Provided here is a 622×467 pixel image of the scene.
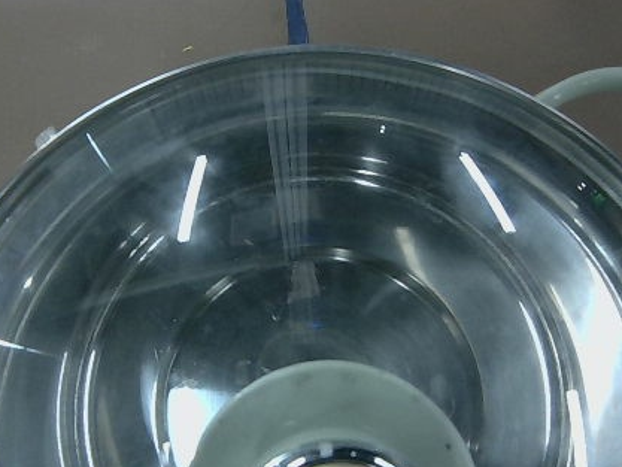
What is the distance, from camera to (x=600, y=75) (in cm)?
21.0

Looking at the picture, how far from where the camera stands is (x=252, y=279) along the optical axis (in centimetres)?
27.4

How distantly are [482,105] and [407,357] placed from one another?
0.119 meters

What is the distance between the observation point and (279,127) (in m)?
0.220

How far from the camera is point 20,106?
1.080ft

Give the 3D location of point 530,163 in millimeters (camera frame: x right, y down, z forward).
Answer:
(65, -21, 207)

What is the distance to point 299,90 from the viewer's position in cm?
20.8

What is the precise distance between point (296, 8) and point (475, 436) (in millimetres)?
211

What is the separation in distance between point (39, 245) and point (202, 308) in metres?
0.078

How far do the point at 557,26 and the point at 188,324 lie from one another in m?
0.224

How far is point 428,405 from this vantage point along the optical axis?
16.1 centimetres

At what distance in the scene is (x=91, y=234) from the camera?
0.723 feet

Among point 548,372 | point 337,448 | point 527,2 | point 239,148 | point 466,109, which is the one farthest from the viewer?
point 527,2

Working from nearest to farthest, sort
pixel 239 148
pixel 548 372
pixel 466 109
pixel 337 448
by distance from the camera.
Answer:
pixel 337 448 → pixel 466 109 → pixel 239 148 → pixel 548 372

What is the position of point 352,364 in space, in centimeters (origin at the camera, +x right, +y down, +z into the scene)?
(1.0, 3.1, 16.2)

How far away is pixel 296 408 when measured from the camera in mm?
156

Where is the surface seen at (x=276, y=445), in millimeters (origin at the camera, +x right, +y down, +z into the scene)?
(-7, 46, 149)

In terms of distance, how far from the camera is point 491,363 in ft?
0.885

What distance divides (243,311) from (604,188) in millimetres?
142

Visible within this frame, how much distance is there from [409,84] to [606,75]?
61 mm

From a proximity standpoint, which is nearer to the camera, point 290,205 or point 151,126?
point 151,126

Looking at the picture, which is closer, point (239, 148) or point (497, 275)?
point (239, 148)

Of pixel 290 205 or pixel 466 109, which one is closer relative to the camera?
pixel 466 109
